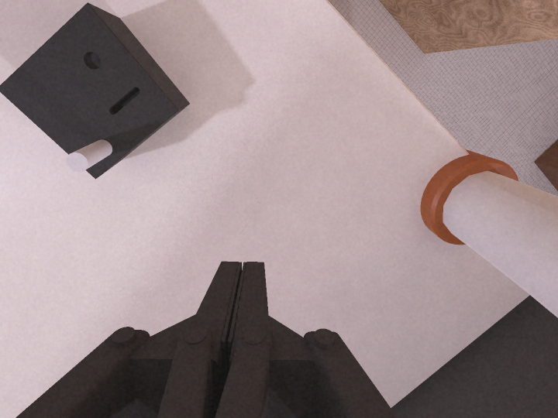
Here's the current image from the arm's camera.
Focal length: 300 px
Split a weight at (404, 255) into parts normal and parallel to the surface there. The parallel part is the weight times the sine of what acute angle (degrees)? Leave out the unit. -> 0
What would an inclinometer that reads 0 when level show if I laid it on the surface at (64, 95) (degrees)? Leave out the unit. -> 0
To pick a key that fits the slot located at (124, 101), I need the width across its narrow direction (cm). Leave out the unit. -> 0.4
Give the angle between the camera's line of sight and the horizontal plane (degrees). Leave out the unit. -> 65
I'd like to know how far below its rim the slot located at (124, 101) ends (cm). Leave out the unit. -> 0.6
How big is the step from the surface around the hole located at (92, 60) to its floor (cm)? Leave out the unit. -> 0.3
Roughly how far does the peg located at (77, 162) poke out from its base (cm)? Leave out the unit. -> 3.6
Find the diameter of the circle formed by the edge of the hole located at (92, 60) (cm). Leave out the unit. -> 0.9
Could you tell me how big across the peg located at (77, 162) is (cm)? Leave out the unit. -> 1.1
